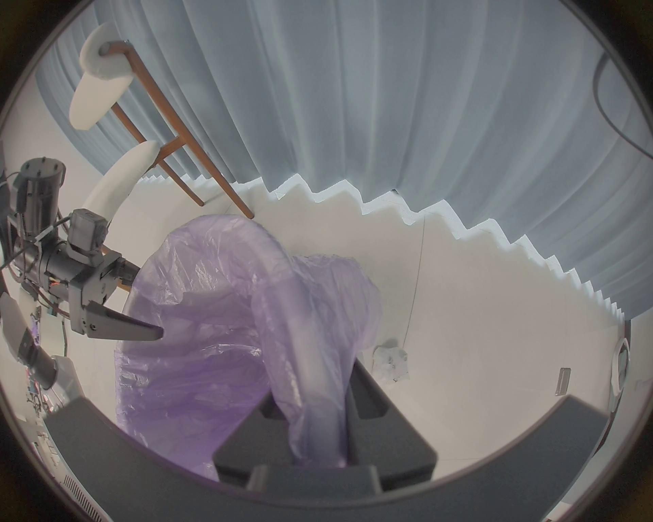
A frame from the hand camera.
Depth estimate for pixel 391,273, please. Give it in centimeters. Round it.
51cm
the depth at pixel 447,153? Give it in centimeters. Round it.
32cm
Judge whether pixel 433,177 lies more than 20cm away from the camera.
yes
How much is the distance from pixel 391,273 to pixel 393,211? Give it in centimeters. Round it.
23cm
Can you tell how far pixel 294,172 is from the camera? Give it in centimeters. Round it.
67cm
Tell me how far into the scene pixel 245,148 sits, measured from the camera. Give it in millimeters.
565mm
